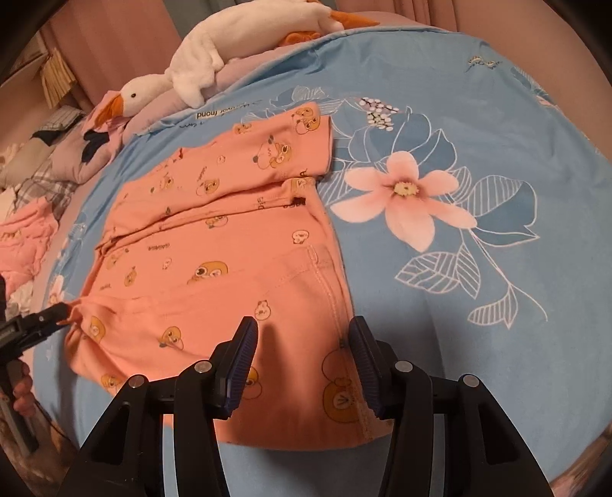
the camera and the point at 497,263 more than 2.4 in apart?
Yes
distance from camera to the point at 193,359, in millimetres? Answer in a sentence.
Relative to the camera, the point at 193,359 sits at a depth of 138 mm.
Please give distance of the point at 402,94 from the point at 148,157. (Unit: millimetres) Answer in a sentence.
The estimated distance from the point at 148,157 to the point at 402,94 is 463 mm.
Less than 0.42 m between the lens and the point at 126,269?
Yes
